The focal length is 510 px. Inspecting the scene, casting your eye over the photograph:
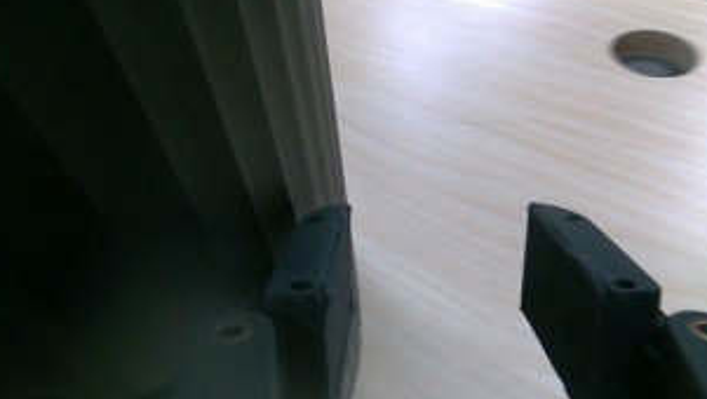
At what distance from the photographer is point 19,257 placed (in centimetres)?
6.6

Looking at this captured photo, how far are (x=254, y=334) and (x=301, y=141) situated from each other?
0.146 ft

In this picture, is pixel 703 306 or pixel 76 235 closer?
pixel 76 235

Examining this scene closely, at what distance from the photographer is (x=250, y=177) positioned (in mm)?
86

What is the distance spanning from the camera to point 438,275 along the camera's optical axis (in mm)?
212

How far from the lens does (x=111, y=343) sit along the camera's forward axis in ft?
0.265

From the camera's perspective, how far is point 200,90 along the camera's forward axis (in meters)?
0.072

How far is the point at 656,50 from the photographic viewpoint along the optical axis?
298 mm

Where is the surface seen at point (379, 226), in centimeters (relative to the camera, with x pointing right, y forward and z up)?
(1.2, 23.4, -1.2)

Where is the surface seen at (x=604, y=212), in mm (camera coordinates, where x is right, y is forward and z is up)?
(114, 221, -6)

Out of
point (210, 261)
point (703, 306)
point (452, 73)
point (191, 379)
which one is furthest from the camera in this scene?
point (452, 73)

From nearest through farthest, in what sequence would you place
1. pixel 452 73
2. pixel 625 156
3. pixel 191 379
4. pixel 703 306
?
pixel 191 379, pixel 703 306, pixel 625 156, pixel 452 73

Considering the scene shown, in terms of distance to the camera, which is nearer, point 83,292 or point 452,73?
point 83,292

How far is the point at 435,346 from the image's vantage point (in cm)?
19.2

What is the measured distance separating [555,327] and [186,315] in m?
0.063

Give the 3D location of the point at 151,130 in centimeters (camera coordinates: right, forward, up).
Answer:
(-2.6, 6.8, 0.9)

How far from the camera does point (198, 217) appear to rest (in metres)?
0.080

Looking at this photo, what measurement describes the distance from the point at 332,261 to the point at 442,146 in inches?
7.53

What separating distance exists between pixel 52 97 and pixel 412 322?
16.3 cm

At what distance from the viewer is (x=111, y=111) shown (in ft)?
0.209

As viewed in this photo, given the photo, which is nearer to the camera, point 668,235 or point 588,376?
point 588,376

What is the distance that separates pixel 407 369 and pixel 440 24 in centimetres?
23.7

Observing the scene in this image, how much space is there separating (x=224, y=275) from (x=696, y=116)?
26.5 cm
